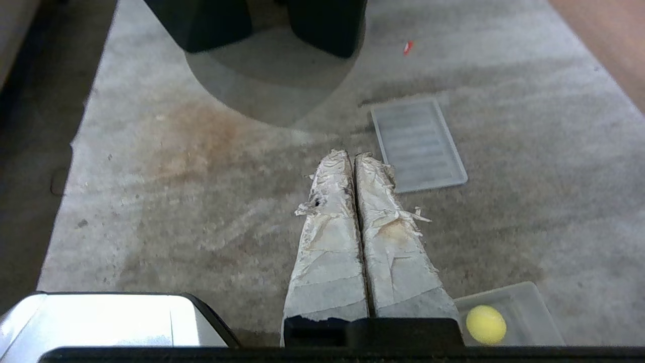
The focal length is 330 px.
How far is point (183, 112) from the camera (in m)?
0.935
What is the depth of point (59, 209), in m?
0.806
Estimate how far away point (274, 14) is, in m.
1.117
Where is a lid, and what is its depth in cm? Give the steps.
Position in the image: (417, 144)
Endpoints: (382, 154), (451, 136)
Span in the image = √((451 − 382)² + (154 − 136)²) = 71 px
Actual span ≈ 18.6 cm
Distance from the camera = focal length × actual span / span in the image = 330 × 18.6 / 71 = 86.5 cm
